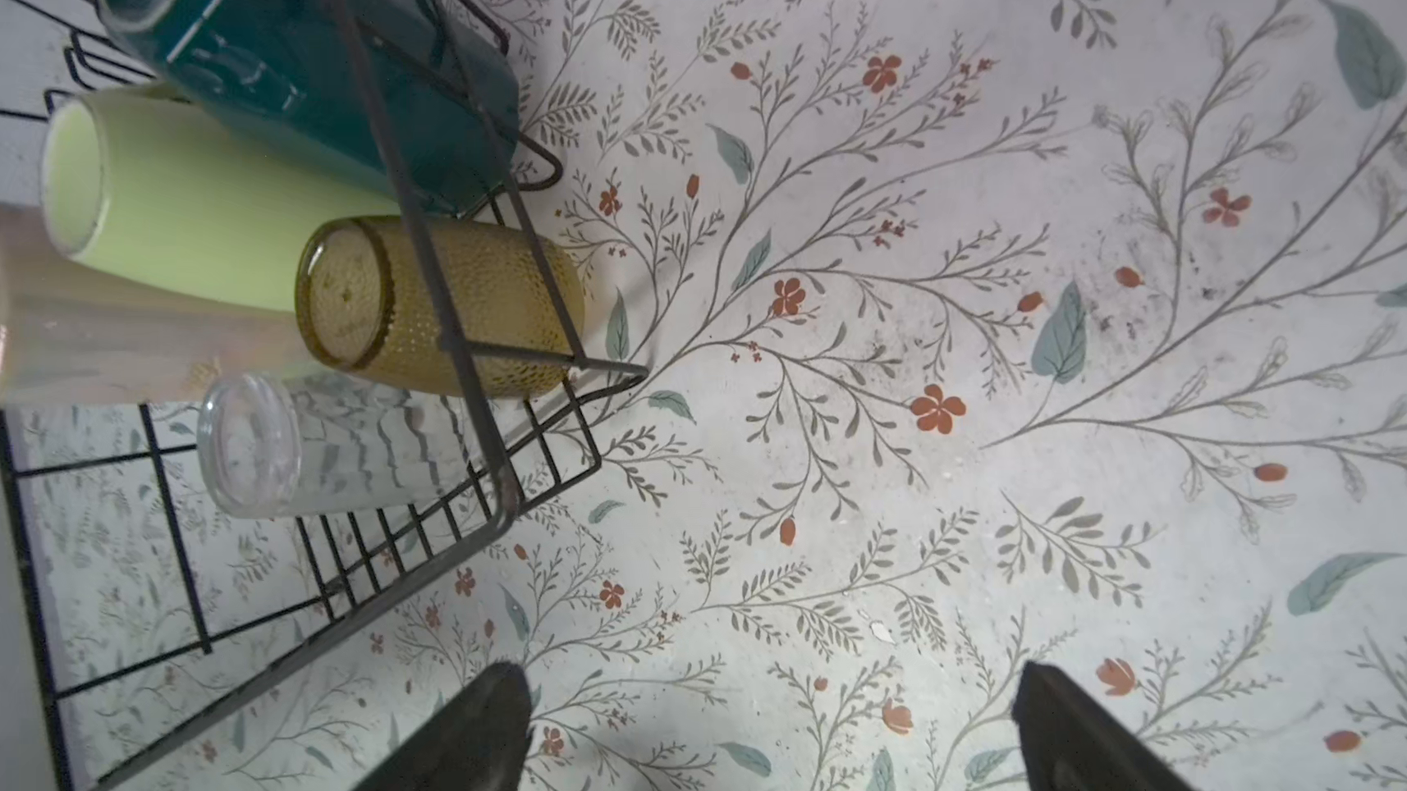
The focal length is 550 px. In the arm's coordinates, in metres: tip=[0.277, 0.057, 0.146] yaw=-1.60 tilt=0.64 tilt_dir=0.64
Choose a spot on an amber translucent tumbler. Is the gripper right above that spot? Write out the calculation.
Amber translucent tumbler: at (362, 299)
Going straight down, the gripper lands at: (911, 526)
Offset right in the image: about -0.158 m
Offset up in the image: about 0.079 m
Image right, in the arm's axes = (cos(yaw), sin(yaw)) = (cos(-1.60), sin(-1.60)) = (-0.029, -1.000)
Image up, in the arm's axes = (-sin(yaw), cos(yaw)) = (1.000, -0.029)
Move = offset right * image right + offset up * image up = -0.158 * (-0.029, -1.000) + 0.079 * (1.000, -0.029) = (0.084, 0.156) m
Goal = tip + move = (0.277, 0.057) + (0.084, 0.156) = (0.361, 0.213) m
Distance to move = sqrt(0.084^2 + 0.156^2) = 0.177 m
Lined up (within 0.02 m)? 0.177 >= 0.02, so no
